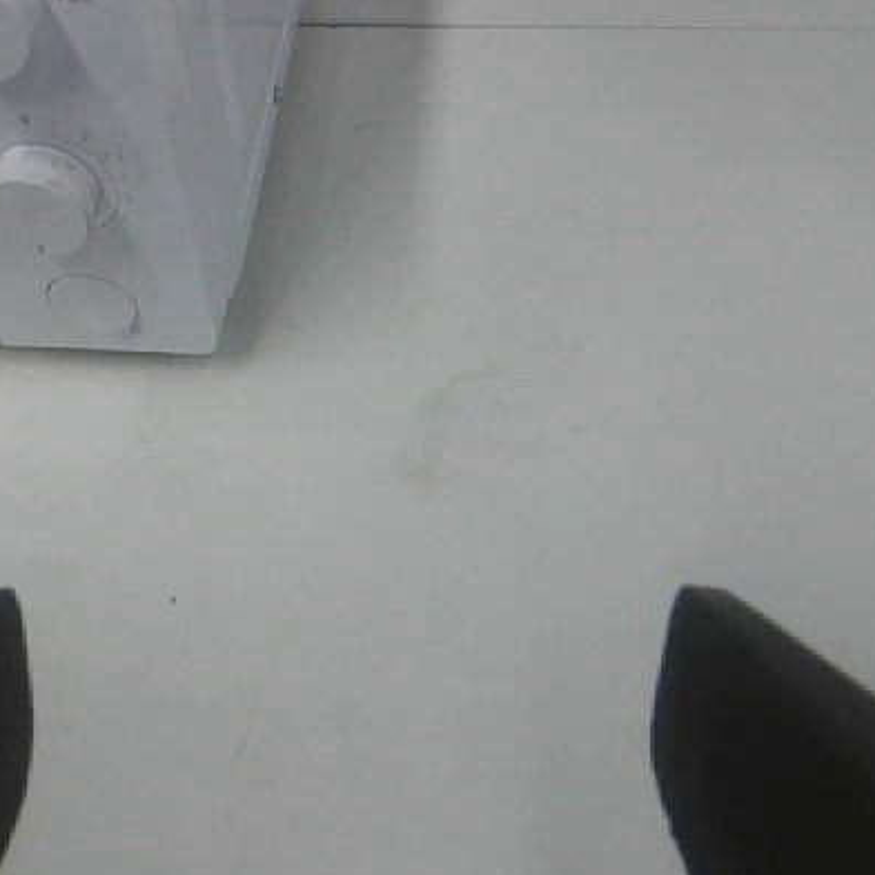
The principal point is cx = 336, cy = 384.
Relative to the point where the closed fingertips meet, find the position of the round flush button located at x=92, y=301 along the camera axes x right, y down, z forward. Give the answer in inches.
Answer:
-3.8, -2.4, 12.4
